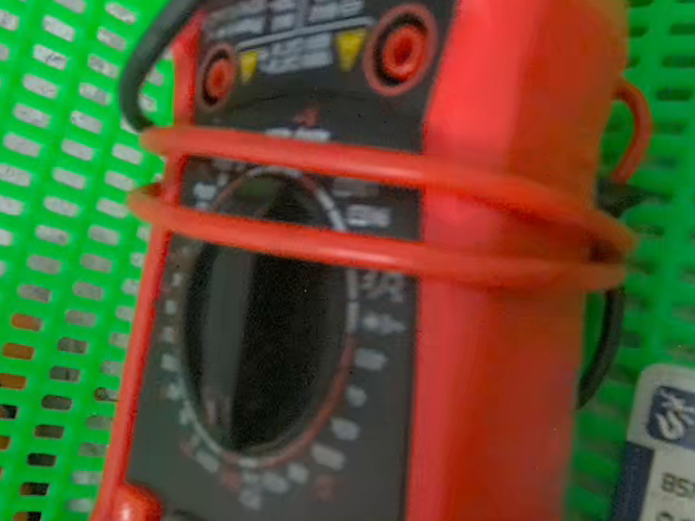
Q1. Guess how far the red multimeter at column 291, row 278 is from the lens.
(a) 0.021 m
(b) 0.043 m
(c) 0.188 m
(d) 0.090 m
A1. d

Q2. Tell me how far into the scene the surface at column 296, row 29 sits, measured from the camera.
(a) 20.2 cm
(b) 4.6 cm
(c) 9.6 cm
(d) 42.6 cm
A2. c

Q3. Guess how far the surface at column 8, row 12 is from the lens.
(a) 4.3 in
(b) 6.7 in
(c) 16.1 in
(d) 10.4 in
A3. b

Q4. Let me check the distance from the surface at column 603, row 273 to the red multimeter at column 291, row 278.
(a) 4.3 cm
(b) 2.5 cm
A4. a

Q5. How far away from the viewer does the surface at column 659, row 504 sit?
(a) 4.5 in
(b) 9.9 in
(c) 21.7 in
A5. a

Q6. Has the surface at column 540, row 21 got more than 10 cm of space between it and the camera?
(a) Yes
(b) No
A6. b

